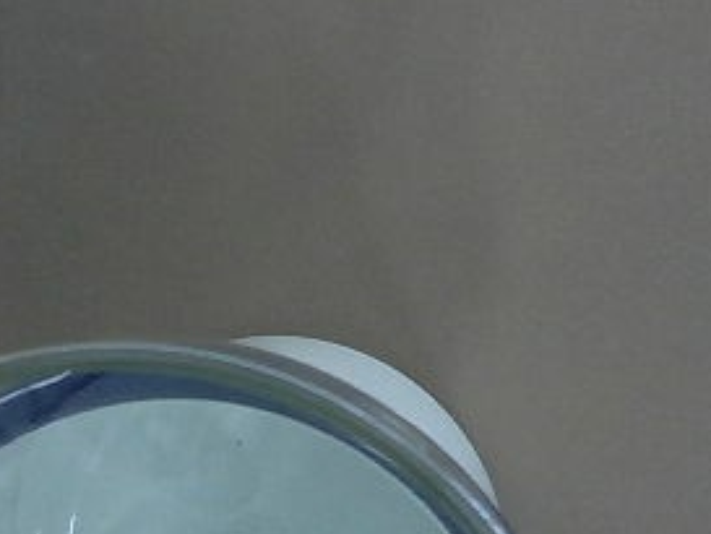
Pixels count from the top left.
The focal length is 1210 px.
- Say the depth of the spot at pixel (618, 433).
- 25.8 cm.
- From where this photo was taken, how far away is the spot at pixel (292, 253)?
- 26.3 cm.
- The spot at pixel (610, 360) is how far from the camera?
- 25.8 cm.
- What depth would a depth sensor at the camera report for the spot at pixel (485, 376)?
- 26.0 cm.
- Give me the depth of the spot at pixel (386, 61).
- 26.0 cm.
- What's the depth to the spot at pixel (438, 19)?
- 25.9 cm.
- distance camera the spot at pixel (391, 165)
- 26.1 cm.
